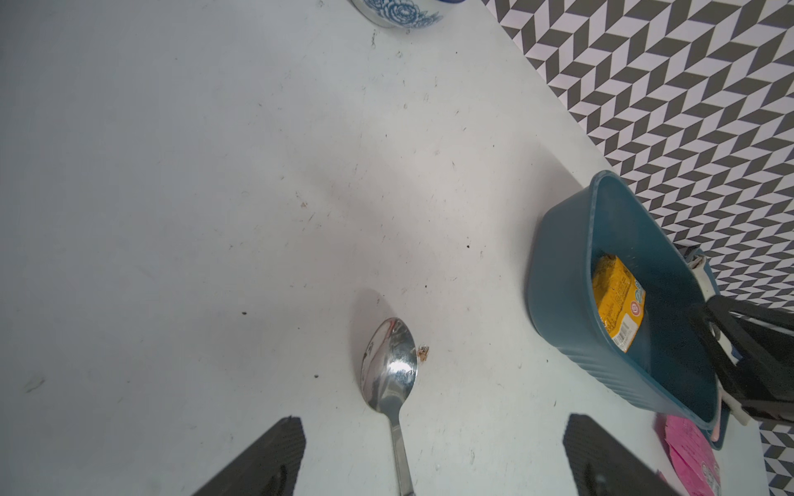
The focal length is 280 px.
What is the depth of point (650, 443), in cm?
32.8
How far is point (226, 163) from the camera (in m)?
0.150
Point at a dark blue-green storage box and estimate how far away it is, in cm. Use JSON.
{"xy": [618, 224], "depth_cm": 31.1}
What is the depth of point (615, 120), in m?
0.419
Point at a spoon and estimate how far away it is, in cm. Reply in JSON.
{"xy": [390, 355], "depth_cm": 14.7}
